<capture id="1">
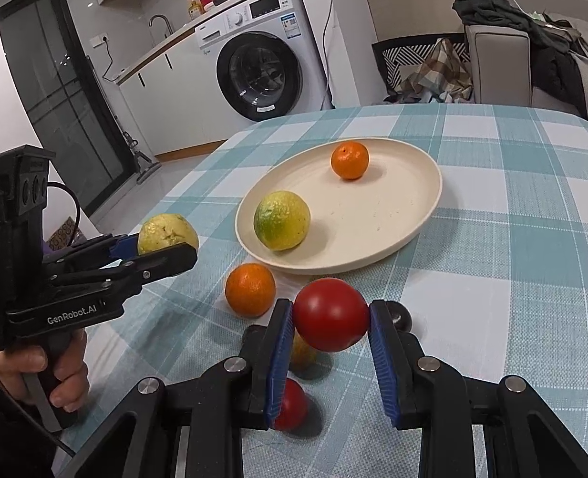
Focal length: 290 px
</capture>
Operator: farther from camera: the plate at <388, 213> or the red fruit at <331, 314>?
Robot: plate
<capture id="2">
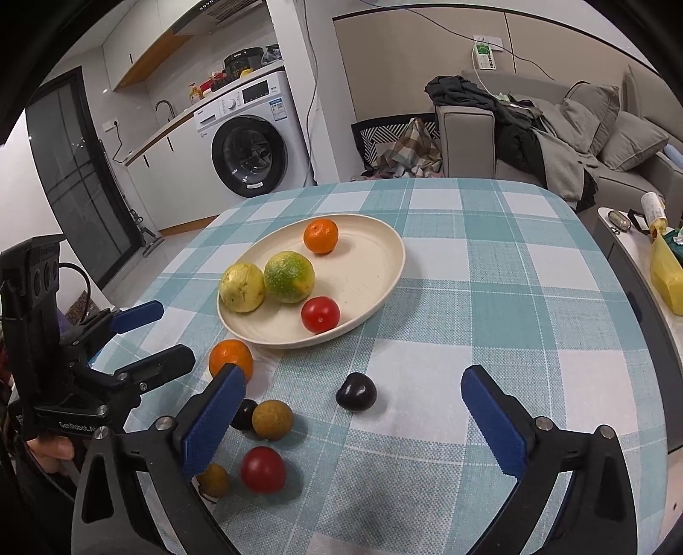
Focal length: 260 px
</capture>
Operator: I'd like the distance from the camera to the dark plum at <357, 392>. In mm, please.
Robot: 155
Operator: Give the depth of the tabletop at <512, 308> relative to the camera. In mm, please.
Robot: 197
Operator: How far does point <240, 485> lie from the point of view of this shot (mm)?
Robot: 134
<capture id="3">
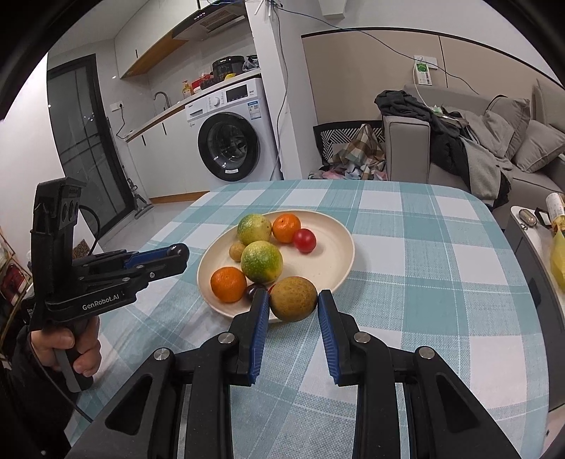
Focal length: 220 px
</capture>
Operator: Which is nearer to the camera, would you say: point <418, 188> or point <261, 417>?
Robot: point <261, 417>
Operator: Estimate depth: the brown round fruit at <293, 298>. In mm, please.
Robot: 114
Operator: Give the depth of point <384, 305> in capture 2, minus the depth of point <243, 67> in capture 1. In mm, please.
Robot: -1076
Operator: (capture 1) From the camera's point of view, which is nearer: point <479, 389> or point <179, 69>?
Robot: point <479, 389>
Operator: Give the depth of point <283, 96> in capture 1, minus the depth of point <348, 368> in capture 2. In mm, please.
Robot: 1042
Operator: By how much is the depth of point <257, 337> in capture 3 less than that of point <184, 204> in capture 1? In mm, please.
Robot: 342
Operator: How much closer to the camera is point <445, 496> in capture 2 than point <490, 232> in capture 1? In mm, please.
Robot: 84
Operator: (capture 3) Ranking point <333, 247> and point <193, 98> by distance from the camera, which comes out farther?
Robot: point <193, 98>
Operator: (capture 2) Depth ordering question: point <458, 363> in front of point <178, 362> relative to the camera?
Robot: No
